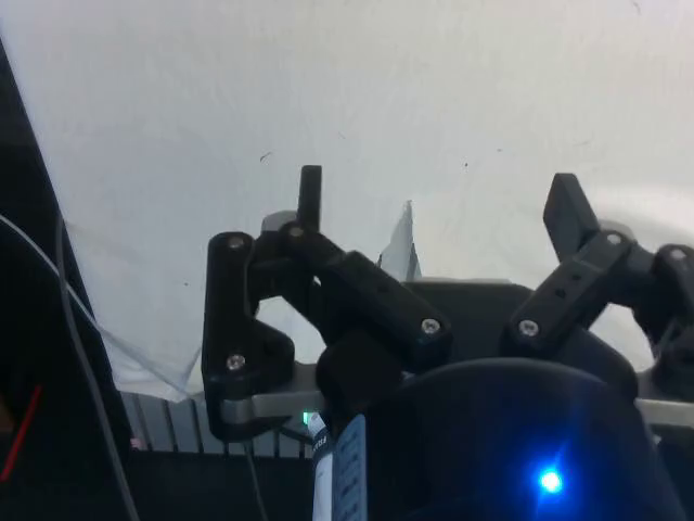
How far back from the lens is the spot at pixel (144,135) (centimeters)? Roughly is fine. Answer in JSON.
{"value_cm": 63}
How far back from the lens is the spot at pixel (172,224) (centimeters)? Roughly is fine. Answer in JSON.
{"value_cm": 72}
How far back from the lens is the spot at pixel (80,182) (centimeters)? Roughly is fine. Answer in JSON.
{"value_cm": 68}
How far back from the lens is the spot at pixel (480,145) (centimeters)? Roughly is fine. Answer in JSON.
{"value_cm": 63}
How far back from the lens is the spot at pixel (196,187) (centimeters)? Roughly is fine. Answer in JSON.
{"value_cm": 68}
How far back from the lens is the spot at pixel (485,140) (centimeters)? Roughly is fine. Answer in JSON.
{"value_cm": 62}
